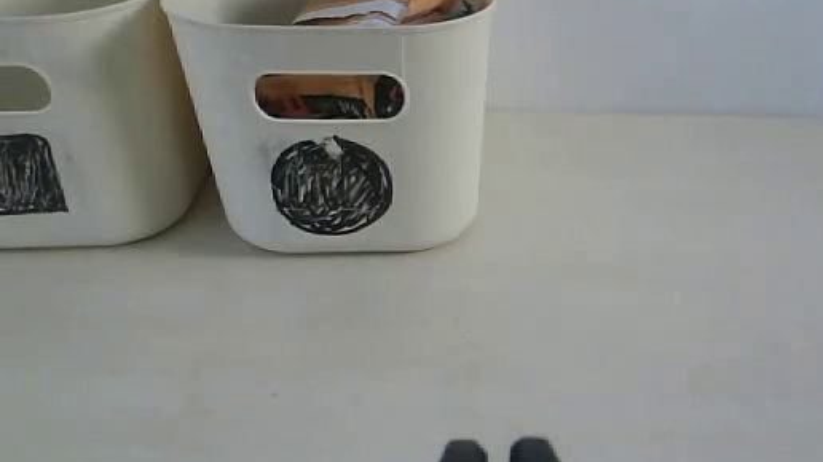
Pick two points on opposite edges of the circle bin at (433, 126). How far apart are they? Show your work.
True size ≈ 15.8 cm
Edge pixels: (192, 93), (485, 93)
Apparent size = 485 - 192 = 293 px
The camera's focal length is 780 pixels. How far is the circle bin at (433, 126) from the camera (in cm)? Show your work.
Distance = focal length * true size / apparent size = 780 * 15.8 / 293 = 42.1 cm
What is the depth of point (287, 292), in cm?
45.5
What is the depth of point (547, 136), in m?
0.637
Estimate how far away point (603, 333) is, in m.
0.430
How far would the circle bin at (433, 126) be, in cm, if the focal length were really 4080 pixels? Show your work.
Distance = focal length * true size / apparent size = 4080 * 15.8 / 293 = 220.0 cm
